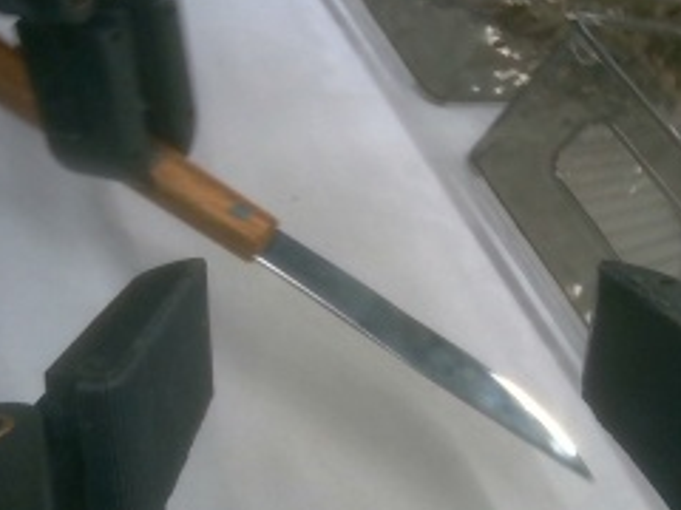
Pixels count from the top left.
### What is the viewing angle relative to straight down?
45 degrees.

